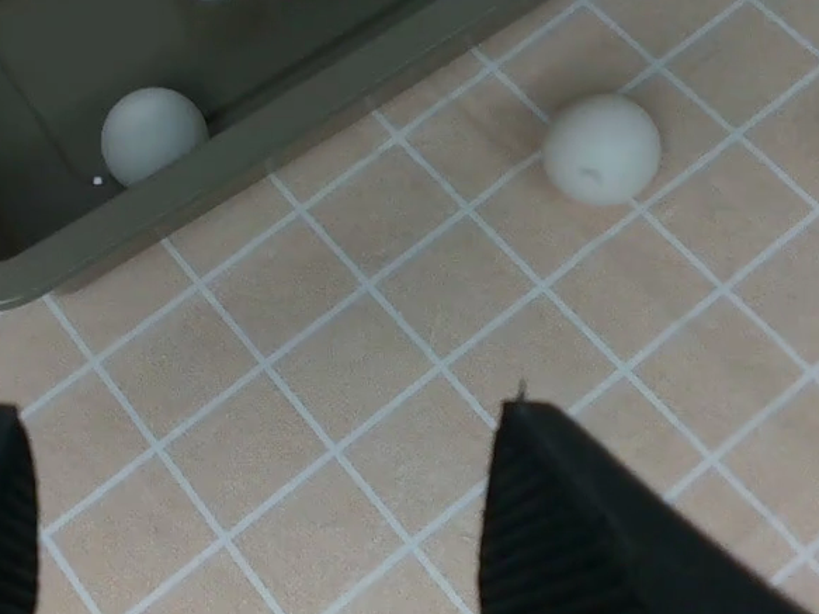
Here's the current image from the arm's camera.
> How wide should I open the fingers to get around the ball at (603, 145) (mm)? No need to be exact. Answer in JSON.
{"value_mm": 40}
